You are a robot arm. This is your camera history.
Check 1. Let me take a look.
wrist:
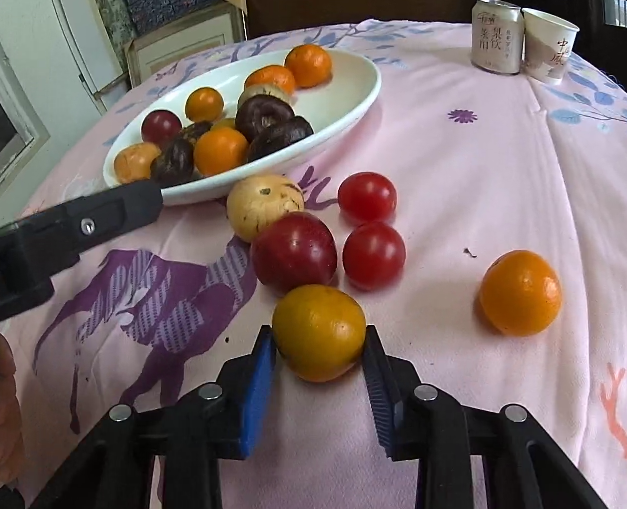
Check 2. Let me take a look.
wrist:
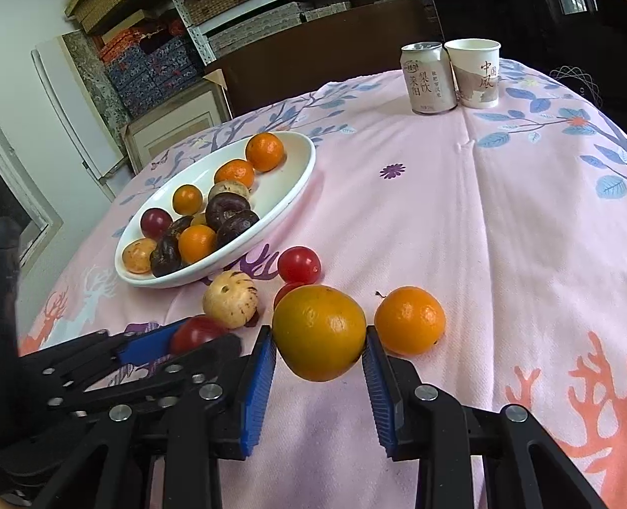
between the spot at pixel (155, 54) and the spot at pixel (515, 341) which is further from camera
The spot at pixel (155, 54).
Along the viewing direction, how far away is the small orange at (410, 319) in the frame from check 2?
14.3 centimetres.
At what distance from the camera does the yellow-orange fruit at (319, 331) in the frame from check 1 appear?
10.5 centimetres.
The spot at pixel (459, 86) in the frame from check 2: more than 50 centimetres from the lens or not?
No.
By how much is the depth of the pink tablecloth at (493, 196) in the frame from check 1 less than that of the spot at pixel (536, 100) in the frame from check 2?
11.6 centimetres.
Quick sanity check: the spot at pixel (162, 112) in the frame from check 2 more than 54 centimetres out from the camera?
Yes.
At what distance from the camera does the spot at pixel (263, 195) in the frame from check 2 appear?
32.6 centimetres.
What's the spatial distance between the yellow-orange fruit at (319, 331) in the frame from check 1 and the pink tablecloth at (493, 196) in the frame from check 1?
13.5 centimetres.
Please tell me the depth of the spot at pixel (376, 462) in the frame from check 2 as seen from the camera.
12.2 centimetres.
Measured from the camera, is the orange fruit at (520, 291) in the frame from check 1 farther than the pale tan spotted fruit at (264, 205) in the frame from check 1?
No.
